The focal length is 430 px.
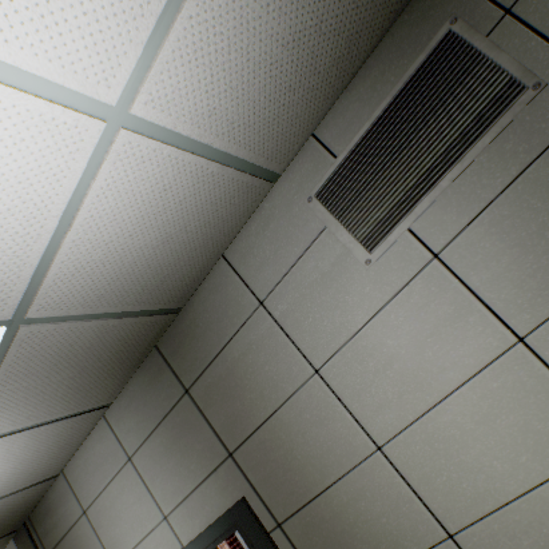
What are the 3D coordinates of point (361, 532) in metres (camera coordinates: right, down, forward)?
(0.44, 1.32, 2.01)

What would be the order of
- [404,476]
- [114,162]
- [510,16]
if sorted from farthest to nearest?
[404,476], [510,16], [114,162]

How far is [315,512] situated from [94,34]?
7.33 feet

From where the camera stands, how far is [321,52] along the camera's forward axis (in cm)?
184

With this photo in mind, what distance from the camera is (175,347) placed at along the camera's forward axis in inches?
107

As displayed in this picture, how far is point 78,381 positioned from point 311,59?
2.09 meters

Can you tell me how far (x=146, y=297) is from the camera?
231 centimetres

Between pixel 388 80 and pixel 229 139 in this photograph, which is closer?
pixel 229 139

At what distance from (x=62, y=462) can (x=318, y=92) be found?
3.20m

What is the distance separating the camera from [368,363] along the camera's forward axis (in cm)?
203

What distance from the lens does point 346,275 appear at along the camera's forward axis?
6.89 feet

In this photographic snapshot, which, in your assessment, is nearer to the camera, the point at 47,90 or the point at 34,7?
the point at 34,7

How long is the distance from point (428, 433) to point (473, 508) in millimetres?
366

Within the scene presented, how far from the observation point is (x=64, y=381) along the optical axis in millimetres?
2404

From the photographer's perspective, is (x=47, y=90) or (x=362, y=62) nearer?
(x=47, y=90)

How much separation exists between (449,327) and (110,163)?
4.91 ft

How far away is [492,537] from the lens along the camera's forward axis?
1700mm

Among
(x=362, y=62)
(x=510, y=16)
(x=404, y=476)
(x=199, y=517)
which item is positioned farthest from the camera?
(x=199, y=517)

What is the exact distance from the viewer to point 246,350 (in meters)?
2.42

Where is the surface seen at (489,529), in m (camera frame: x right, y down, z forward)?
(0.94, 1.11, 1.71)

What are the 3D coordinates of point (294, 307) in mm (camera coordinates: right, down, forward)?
(109, 188, 2253)

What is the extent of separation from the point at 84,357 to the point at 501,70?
2.38 meters

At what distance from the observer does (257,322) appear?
2379mm
